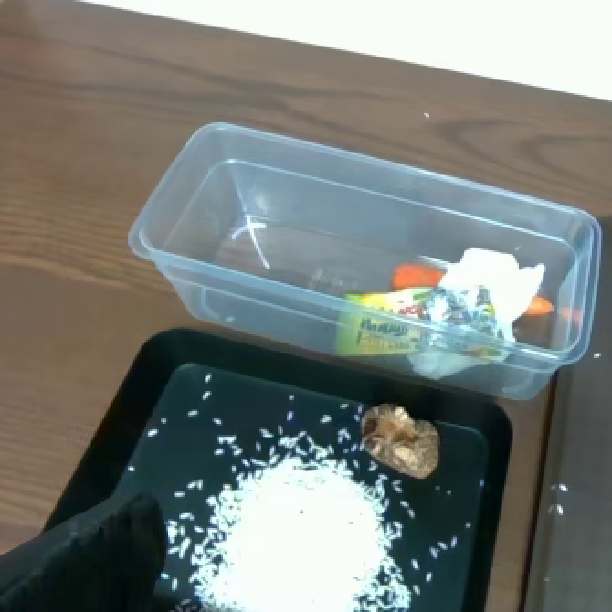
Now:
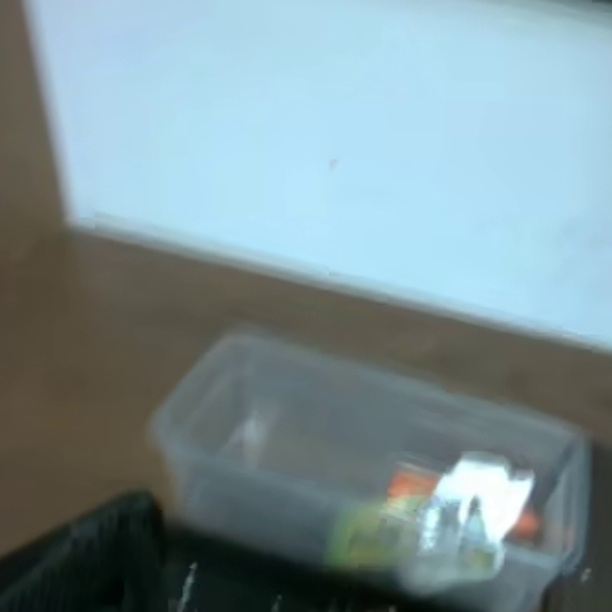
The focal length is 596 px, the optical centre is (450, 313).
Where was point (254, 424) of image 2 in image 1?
[250, 219]
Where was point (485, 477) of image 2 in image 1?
[493, 268]
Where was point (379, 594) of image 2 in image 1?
[388, 377]
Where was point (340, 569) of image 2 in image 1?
[350, 354]
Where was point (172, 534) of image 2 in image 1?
[183, 336]
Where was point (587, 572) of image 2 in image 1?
[597, 354]
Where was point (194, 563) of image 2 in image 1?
[211, 360]
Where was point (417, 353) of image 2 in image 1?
[424, 124]
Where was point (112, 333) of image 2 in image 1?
[90, 124]
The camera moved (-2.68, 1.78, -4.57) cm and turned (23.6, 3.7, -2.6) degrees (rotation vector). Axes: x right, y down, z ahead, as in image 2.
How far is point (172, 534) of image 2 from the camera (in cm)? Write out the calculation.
Same point in image 1: (183, 336)
Lens distortion: small
With the camera's turn undone = (183, 336) rotated by (-23.6, -3.7, 2.6) degrees = (96, 591)
Parallax in x = 96 - 172 = -76 px
Pixels from centre = 96 - 450 = -354 px
Depth = (focal length * move right - pixels from centre * move ahead) / parallax = (596 * (-2.68) - (-354) * (-4.57)) / (-76) = (-1597.28 - 1617.78) / (-76) = -3215.06 / (-76) = 42.3 cm
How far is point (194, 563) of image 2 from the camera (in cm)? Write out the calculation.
Same point in image 1: (211, 360)
Lens distortion: small
With the camera's turn undone = (211, 360) rotated by (-23.6, -3.7, 2.6) degrees = (122, 623)
Parallax in x = 122 - 194 = -72 px
Pixels from centre = 122 - 450 = -328 px
Depth = (focal length * move right - pixels from centre * move ahead) / parallax = (596 * (-2.68) - (-328) * (-4.57)) / (-72) = (-1597.28 - 1498.96) / (-72) = -3096.24 / (-72) = 43.0 cm
